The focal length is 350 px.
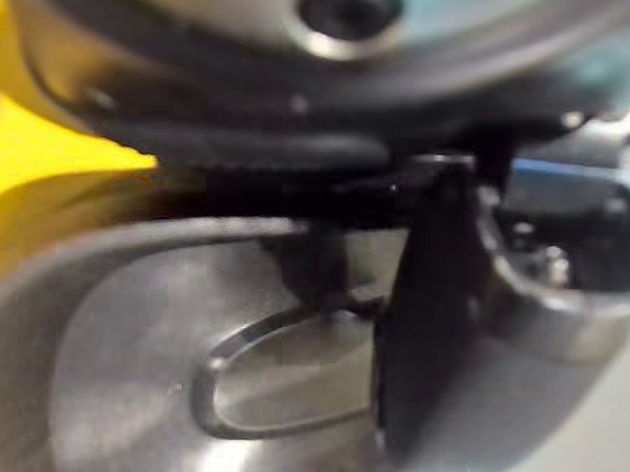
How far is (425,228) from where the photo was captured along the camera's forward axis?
5.0 centimetres

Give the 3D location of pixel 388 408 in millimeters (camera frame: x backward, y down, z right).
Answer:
(-61, 31, 13)

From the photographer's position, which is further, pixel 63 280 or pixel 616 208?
pixel 63 280

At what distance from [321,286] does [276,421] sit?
0.138 feet

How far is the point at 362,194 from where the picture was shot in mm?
63

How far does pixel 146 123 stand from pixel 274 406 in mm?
77

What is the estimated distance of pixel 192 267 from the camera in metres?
0.078

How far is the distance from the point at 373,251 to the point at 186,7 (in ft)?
0.193

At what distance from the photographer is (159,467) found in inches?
3.39

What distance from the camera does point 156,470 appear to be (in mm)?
86

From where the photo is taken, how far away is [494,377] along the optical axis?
4.5 cm

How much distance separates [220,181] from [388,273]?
0.047m

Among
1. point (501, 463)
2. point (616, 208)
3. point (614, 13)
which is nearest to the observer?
point (616, 208)

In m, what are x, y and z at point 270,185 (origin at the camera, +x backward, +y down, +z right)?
(-0.063, -0.009, -0.008)

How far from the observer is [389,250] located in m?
0.084

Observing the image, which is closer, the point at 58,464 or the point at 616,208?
the point at 616,208

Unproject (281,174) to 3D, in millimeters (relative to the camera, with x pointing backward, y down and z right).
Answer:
(-63, -11, -6)

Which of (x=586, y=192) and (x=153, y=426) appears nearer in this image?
(x=586, y=192)

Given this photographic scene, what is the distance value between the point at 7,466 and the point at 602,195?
10.5 centimetres

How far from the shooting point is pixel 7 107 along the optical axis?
2.36 inches

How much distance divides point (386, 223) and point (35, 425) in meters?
0.076

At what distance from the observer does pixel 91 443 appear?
0.075 metres

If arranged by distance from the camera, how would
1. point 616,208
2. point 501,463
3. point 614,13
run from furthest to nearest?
point 614,13 > point 501,463 > point 616,208
